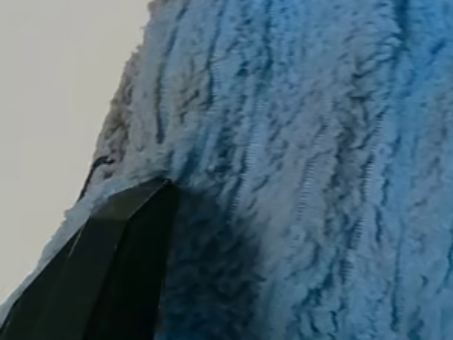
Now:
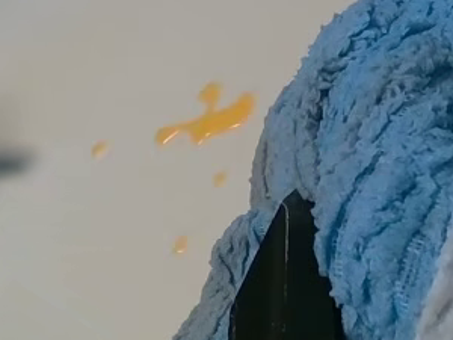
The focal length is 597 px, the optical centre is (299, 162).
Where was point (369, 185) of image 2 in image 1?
moved
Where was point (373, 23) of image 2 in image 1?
moved
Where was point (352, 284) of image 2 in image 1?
moved
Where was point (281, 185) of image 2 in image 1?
moved
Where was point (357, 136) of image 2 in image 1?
moved
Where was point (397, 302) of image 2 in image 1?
on the gripper
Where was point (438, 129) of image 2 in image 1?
moved
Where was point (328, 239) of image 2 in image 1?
on the gripper
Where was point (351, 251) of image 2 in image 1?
on the gripper
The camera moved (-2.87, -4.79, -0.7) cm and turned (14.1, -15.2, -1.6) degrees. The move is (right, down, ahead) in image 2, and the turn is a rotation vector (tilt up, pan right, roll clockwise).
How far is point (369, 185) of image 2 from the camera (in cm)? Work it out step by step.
Same point in image 1: it moved, so can't triangulate
Estimated depth ≈ 9.4 cm
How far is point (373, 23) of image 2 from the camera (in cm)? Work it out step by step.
Same point in image 1: it moved, so can't triangulate
Estimated depth ≈ 11.6 cm
